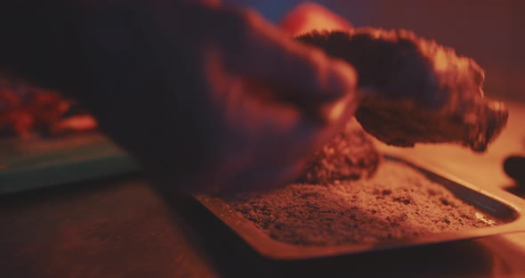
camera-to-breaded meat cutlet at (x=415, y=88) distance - 355 millimetres.
